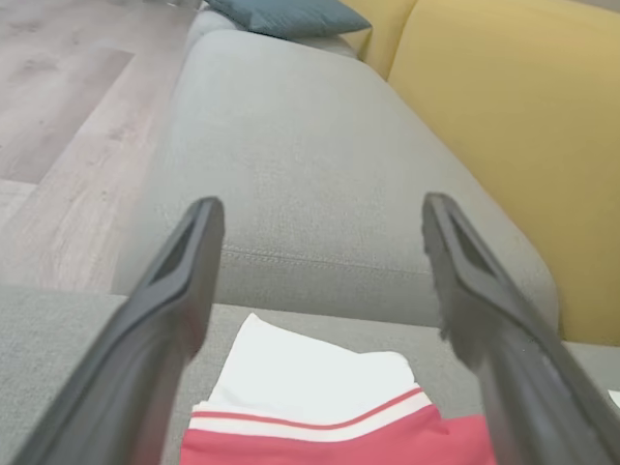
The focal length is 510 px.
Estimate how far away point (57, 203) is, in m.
1.100
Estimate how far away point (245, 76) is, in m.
1.058
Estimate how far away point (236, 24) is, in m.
1.614
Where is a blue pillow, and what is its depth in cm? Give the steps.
Location: (275, 6)
Edges: (205, 1), (359, 15)
Size in pixels = √((359 - 205)² + (15 - 1)²) = 155 px
Actual size ≈ 52.6 cm
Distance = focal length × actual size / size in pixels = 510 × 52.6 / 155 = 173.1 cm
